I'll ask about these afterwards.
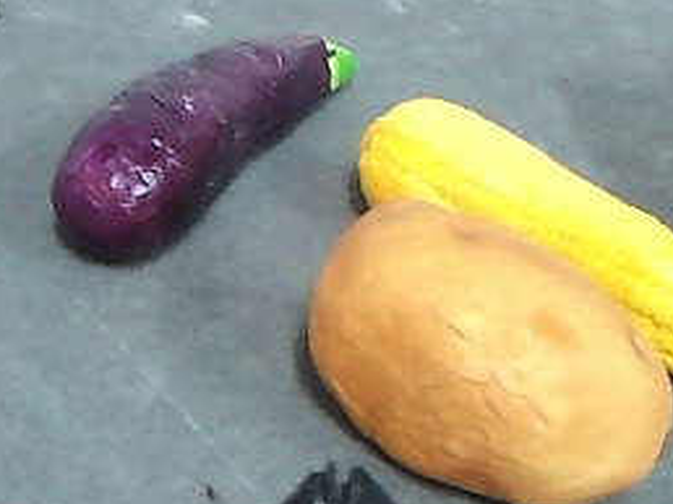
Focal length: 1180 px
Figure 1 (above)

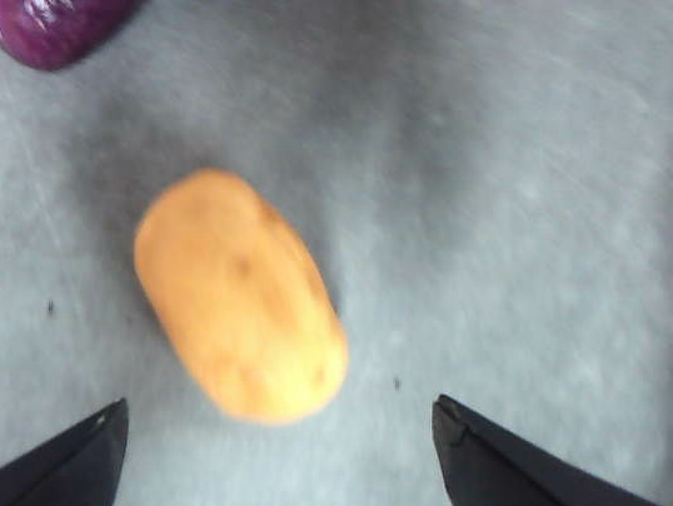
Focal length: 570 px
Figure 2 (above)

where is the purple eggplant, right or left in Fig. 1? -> Left.
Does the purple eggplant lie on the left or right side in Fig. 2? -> Left.
